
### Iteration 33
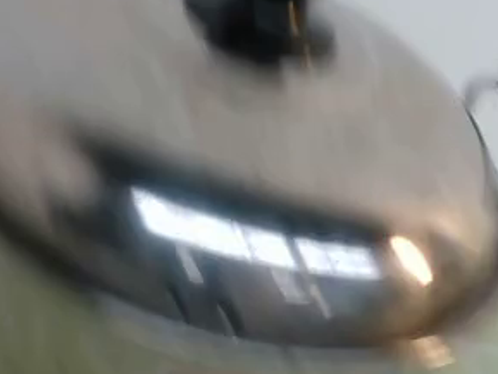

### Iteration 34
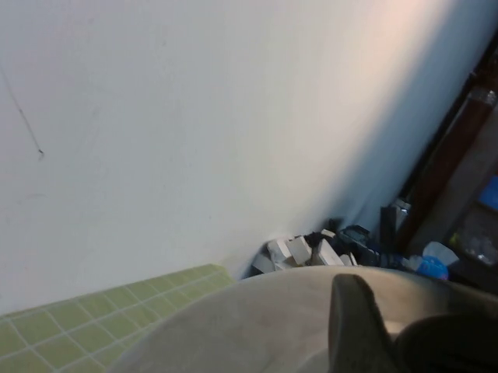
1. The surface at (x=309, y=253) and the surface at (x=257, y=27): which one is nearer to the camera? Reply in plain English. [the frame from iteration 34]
The surface at (x=257, y=27) is nearer.
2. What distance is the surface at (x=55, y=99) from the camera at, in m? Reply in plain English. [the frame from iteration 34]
Depth: 0.421 m.

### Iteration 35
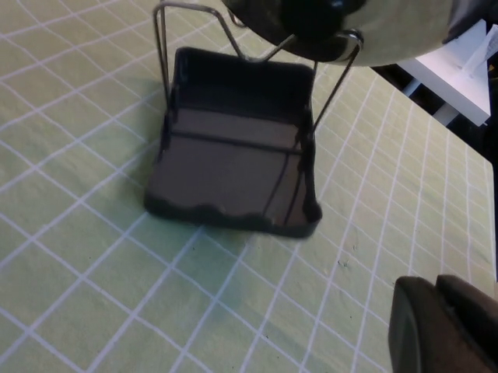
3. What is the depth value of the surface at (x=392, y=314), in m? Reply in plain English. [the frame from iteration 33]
Somewhere near 0.296 m.
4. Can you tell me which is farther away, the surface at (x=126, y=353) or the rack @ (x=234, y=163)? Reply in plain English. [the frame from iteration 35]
The rack @ (x=234, y=163) is further away.
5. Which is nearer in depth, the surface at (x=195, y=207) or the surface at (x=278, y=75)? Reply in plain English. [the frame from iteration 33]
Should be the surface at (x=195, y=207).
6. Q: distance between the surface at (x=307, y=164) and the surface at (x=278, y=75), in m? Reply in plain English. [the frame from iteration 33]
Approximately 0.044 m.
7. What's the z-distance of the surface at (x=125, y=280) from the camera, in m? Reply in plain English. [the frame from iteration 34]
Its depth is about 0.665 m.
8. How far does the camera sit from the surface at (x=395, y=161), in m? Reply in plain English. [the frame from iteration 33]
The surface at (x=395, y=161) sits about 0.328 m away.
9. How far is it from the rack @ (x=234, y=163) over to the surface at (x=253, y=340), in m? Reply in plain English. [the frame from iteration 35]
Estimated: 0.174 m.
